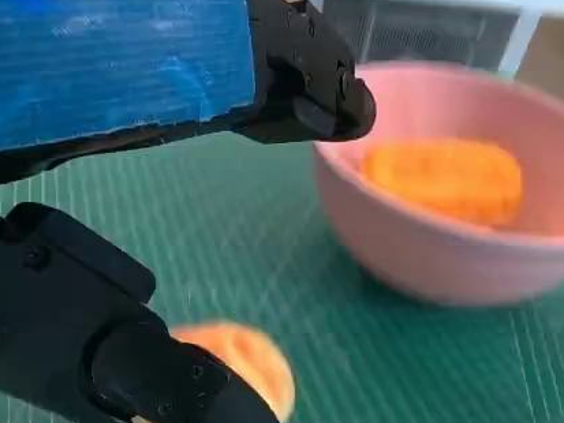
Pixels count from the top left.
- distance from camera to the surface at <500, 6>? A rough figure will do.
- approximately 1.19 metres
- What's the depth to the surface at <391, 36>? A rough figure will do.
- approximately 1.41 metres
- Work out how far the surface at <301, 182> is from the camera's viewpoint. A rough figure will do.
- approximately 0.43 metres
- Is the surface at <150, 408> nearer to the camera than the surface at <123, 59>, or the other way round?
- the surface at <123, 59>
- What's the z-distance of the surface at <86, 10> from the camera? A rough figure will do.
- approximately 0.06 metres
